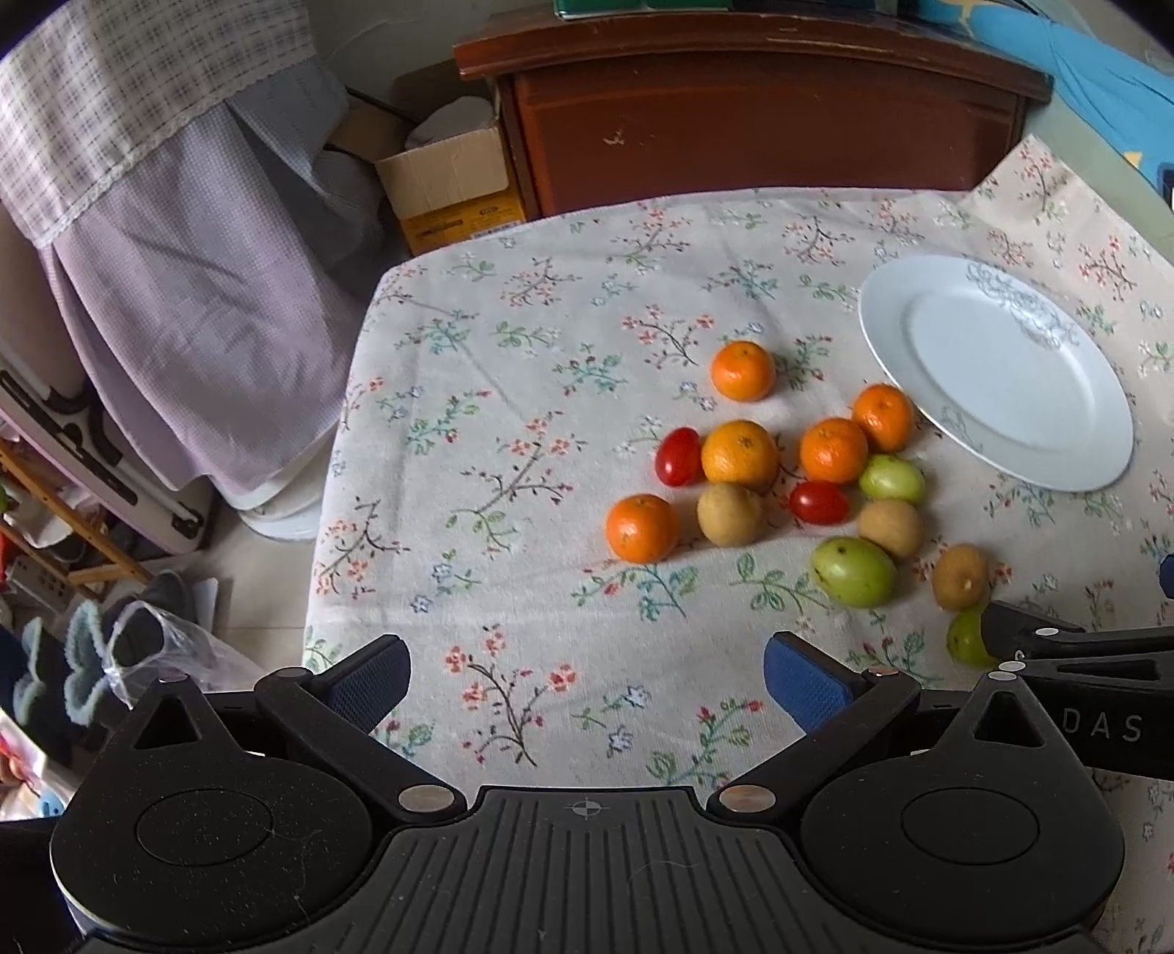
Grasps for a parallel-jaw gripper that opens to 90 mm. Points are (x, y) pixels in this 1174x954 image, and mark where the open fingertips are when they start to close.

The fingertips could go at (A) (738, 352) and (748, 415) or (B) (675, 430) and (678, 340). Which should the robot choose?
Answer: A

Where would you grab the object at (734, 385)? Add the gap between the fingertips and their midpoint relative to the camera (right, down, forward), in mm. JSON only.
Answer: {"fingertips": [[700, 389], [784, 379]], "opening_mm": 46, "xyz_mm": [79, -63, 269]}

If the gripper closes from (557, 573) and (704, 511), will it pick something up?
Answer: No

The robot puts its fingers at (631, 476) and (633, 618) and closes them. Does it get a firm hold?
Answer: Yes

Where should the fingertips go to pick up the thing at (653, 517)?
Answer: [[594, 518], [686, 578]]

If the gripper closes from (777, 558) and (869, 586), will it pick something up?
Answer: No

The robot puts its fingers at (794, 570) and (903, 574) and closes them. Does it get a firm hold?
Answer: Yes

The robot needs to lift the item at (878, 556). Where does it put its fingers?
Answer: [[814, 649], [883, 522]]

